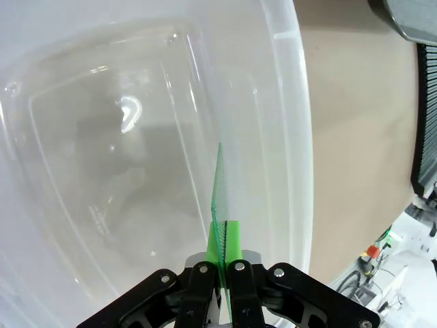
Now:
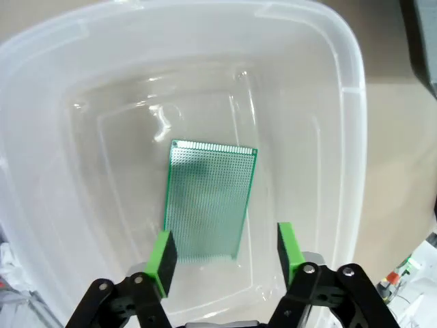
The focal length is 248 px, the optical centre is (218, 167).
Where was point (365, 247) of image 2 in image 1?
[337, 220]
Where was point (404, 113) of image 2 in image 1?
[368, 78]
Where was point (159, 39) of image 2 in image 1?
[84, 13]
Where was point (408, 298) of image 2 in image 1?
[392, 271]
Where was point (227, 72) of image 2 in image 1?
[158, 39]
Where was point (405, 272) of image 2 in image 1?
[386, 245]
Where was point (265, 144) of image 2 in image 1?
[206, 113]
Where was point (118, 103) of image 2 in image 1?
[46, 83]
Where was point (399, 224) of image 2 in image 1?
[372, 195]
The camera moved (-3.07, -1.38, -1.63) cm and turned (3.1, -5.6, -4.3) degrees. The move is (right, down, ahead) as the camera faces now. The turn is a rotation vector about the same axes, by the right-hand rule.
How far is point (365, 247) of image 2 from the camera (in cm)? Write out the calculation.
In image 1: (337, 220)
Lens distortion: too large to triangulate
Depth by eye ~ 35.8 cm
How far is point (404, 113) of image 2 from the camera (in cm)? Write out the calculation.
In image 1: (368, 78)
Lens distortion: too large to triangulate
Depth by eye ~ 30.8 cm
